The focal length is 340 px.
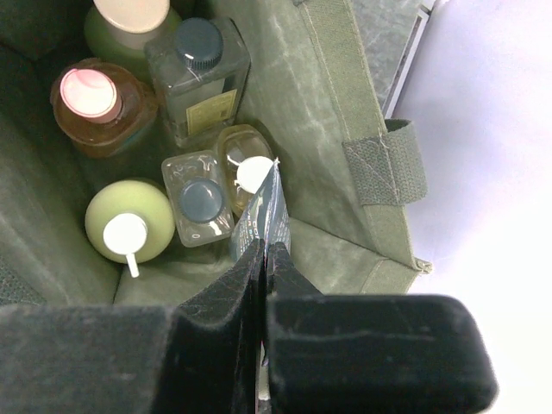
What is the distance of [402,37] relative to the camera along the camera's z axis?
50.7 centimetres

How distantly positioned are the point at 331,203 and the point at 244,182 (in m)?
0.073

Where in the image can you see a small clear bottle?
[197,199]

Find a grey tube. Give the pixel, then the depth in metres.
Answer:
(266, 211), 0.145 metres

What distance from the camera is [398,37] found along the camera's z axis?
50.5 centimetres

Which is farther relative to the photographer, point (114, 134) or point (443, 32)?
point (443, 32)

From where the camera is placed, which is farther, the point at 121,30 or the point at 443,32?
the point at 443,32

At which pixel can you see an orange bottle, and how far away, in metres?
(246,164), 0.274 metres

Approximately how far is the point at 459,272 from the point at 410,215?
10.8 cm

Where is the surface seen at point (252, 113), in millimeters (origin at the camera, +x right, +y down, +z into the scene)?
(-30, -91, 341)

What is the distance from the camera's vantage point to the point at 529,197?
12.49 inches

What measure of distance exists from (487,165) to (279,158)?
234 mm

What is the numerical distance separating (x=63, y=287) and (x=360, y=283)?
19.0 cm

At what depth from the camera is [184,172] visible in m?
0.268

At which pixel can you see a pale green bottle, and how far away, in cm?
[133,17], 22.6 cm

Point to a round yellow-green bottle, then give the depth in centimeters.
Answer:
(129, 221), 25.7 centimeters

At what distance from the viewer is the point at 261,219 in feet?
0.484

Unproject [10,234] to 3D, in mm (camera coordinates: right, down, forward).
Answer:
(-150, 16, 185)

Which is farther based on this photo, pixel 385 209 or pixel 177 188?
pixel 177 188

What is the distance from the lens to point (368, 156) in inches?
7.42

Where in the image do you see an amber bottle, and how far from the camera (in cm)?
(90, 99), 20.5 cm

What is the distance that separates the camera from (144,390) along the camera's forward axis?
0.097ft

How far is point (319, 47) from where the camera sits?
0.184m
